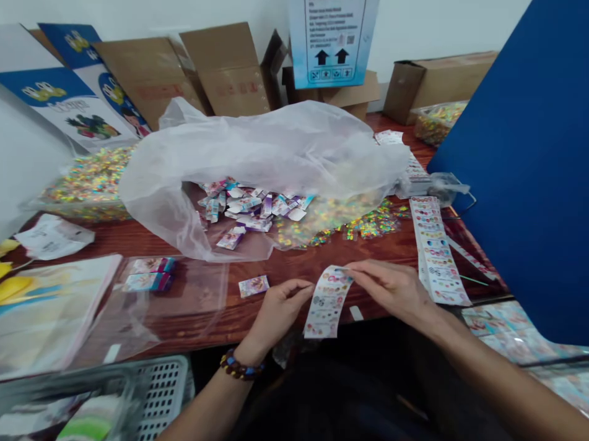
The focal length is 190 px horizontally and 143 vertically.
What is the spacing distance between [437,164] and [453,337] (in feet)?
1.92

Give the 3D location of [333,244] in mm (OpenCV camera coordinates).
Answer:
(97, 78, 471)

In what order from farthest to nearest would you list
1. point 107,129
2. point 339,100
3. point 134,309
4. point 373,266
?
1. point 107,129
2. point 339,100
3. point 134,309
4. point 373,266

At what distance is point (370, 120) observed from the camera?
1.09 m

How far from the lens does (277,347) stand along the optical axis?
82.1cm

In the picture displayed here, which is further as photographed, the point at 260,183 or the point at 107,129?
the point at 107,129

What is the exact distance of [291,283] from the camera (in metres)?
0.31

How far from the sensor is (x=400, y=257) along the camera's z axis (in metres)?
0.43

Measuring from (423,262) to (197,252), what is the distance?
0.49m

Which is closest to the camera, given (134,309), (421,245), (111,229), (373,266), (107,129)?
(373,266)

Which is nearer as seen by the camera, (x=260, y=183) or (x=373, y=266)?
(x=373, y=266)

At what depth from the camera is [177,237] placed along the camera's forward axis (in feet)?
1.33

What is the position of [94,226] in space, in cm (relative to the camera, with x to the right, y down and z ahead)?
(-60.5, 2.7, 62.4)

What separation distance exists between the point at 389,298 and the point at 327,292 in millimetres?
107

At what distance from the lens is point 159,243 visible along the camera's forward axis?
1.716 ft

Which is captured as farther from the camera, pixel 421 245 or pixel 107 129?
pixel 107 129

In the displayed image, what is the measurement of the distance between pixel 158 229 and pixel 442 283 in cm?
55.9

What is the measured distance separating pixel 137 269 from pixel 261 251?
0.25m

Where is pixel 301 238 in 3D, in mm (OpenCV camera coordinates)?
(19, 58, 481)

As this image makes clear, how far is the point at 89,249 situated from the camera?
570mm

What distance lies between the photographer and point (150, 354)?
1.156 feet

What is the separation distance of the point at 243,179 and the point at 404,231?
0.41 m

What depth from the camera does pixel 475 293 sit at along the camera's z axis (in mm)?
358
